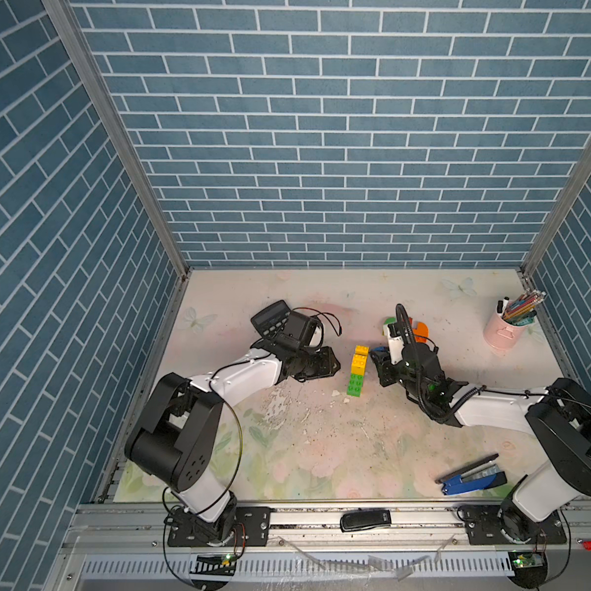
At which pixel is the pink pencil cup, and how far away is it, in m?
(502, 334), 0.983 m
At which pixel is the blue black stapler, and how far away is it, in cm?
(473, 478), 80.1 cm
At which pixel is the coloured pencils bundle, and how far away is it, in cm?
(519, 311), 97.0 cm
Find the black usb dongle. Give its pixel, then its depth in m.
(360, 519), 0.733 m
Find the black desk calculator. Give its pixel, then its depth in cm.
(262, 322), 105.8 cm
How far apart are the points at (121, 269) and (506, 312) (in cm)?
103.6
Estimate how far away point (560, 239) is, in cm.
110.4
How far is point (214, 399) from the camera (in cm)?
47.6
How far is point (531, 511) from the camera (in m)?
0.627
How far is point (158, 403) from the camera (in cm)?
47.7
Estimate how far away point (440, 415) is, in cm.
67.6
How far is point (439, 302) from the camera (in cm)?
115.2
